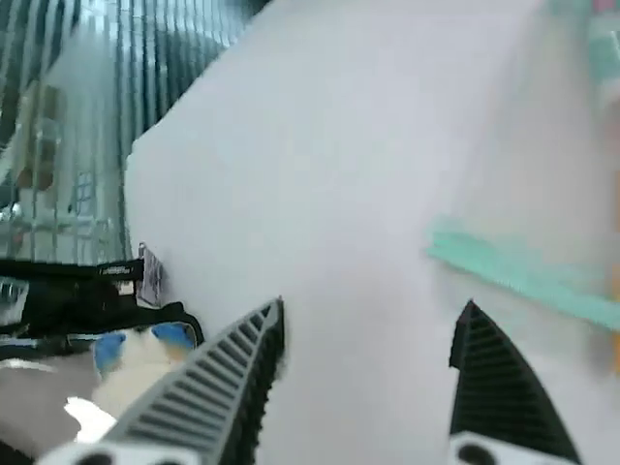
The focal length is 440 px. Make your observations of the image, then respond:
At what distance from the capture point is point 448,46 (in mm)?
255

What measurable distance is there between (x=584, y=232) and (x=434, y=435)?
130 mm

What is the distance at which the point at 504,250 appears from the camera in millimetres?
225

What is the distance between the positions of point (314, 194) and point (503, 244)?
12.6 cm

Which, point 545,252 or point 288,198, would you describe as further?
point 288,198

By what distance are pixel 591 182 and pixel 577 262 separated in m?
0.037

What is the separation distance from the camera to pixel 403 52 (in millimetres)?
273

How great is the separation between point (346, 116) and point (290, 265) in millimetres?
109

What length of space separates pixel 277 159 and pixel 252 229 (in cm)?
5.7

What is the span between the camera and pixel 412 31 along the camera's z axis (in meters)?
0.270

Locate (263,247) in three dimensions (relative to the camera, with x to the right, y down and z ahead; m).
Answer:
(-0.027, 0.014, 0.329)

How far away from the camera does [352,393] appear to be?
0.272m

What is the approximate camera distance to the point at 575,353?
0.201 meters

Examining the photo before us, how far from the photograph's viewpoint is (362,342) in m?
0.269

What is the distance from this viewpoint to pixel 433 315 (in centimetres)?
24.4

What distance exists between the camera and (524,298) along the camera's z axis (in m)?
0.217

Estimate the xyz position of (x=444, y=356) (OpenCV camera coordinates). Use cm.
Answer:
(7.7, 6.9, 23.9)

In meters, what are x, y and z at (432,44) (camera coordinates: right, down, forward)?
(0.078, -0.109, 0.261)

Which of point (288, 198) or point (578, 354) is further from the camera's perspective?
point (288, 198)

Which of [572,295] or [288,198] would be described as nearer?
[572,295]

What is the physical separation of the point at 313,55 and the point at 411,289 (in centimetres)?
17.9
